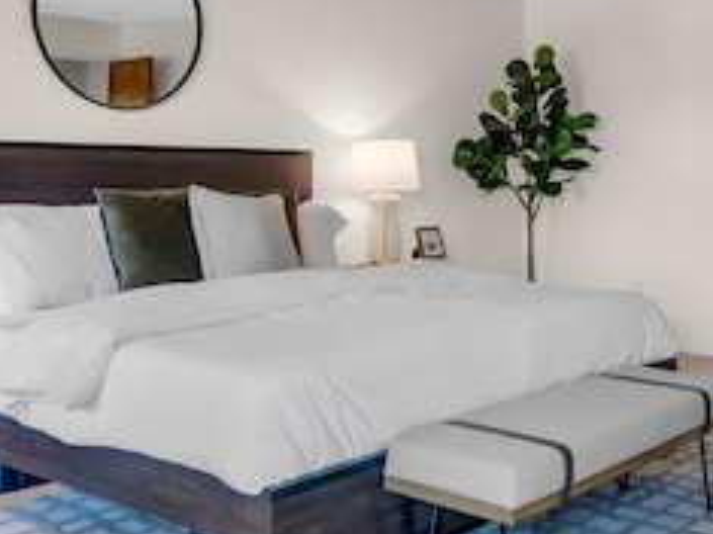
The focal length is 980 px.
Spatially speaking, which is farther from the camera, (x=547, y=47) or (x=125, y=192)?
(x=547, y=47)

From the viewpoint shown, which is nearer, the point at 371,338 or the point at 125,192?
the point at 371,338

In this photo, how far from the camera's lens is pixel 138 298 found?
330cm

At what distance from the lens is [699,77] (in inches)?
229

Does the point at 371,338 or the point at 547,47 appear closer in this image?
the point at 371,338

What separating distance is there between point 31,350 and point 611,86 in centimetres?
433

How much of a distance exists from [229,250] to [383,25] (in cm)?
216

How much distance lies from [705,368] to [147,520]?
135 inches

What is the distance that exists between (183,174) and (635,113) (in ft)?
9.91

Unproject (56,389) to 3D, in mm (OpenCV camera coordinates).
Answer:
(-833, 345, 3019)

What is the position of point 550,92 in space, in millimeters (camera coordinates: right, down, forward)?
(1305, -1168, 6399)

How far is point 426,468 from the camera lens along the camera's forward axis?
2.55 meters

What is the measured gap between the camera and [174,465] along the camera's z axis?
271 cm

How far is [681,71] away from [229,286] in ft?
12.0

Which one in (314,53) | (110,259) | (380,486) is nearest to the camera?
(380,486)

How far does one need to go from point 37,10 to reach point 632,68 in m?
3.60

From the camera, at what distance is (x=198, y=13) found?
16.0ft

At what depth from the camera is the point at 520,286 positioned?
13.0 feet

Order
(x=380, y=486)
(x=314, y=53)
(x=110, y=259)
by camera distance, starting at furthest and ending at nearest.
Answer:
(x=314, y=53) > (x=110, y=259) > (x=380, y=486)

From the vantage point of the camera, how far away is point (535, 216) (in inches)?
266

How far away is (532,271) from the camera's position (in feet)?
22.2

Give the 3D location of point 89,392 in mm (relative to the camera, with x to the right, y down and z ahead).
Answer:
(-722, 346, 2934)

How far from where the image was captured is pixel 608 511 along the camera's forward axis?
10.6ft
